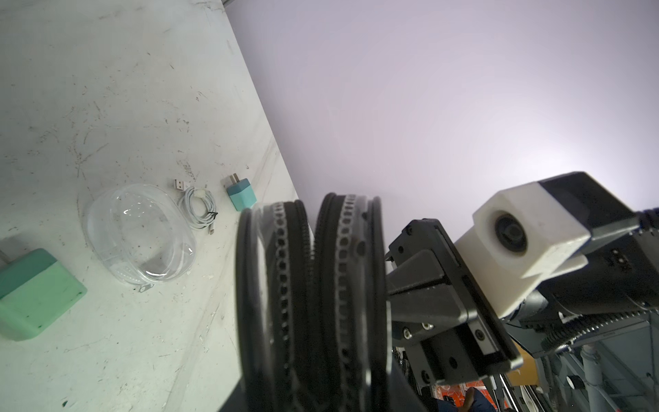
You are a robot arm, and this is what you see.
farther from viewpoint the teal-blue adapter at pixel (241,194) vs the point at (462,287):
teal-blue adapter at pixel (241,194)
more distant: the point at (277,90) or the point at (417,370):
point at (277,90)
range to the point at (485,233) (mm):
125
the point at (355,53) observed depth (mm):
620
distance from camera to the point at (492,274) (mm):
147
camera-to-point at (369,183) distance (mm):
722
